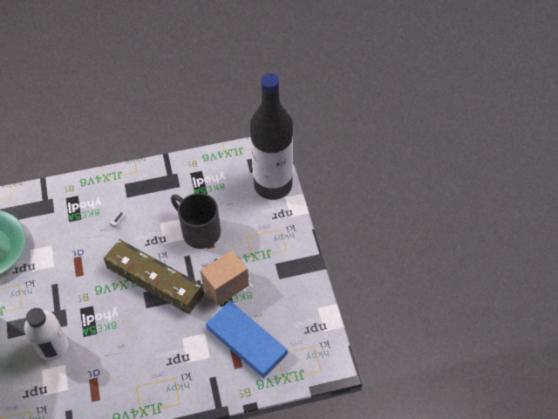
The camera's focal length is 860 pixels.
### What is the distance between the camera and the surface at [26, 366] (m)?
Approximately 1.47 m.

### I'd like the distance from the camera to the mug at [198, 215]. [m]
Approximately 1.62 m.

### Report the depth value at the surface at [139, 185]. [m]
Approximately 1.67 m.

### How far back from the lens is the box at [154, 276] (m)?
Approximately 1.52 m.

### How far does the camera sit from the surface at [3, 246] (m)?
Approximately 1.60 m.

